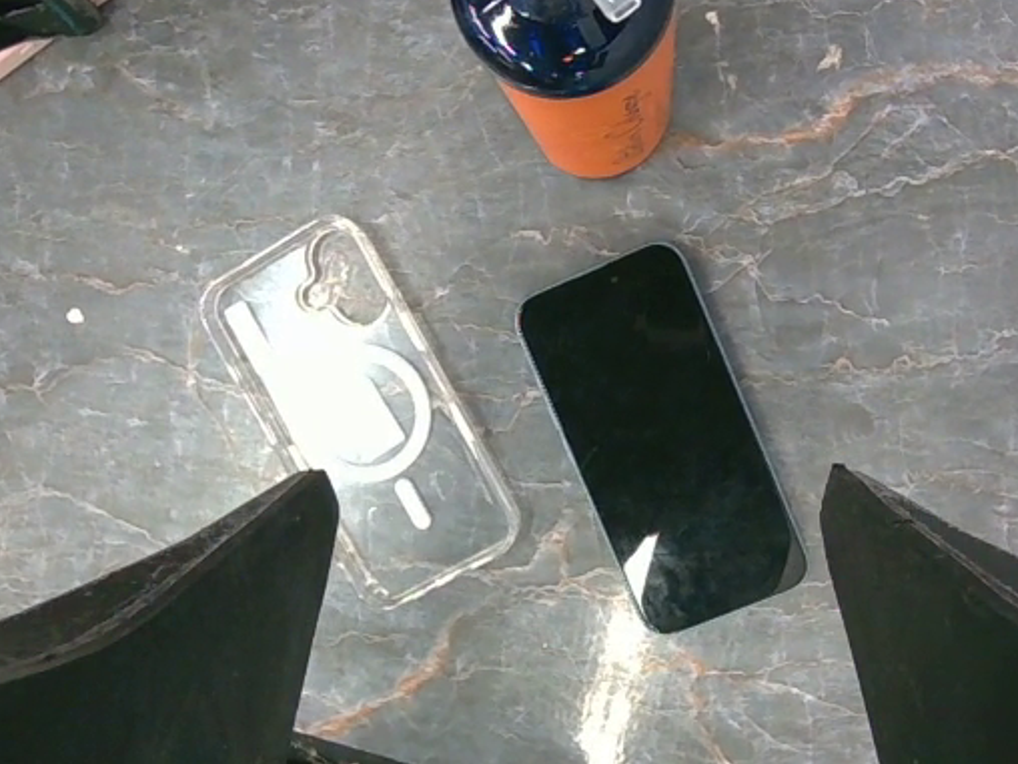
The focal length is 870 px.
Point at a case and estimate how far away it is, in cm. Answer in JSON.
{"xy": [325, 347], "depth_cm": 35.3}
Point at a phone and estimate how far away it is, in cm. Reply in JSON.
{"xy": [632, 367], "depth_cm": 33.6}
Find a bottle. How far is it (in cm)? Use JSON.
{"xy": [596, 71], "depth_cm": 20.8}
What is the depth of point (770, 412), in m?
0.341
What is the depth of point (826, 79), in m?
0.331
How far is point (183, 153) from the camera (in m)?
0.353
